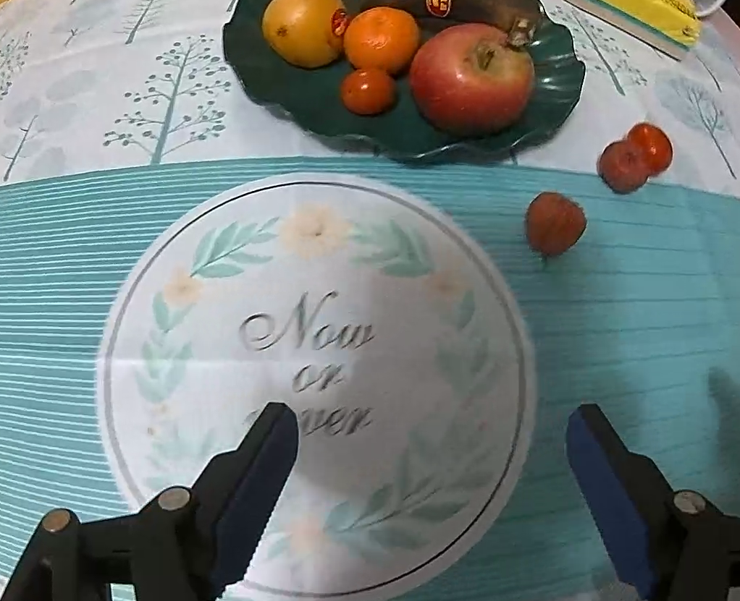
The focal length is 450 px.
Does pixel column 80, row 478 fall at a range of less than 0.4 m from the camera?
yes

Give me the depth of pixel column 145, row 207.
~0.214 m

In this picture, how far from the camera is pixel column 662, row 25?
~0.293 m

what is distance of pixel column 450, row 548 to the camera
~0.162 m

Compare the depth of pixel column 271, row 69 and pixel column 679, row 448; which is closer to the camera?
pixel column 679, row 448

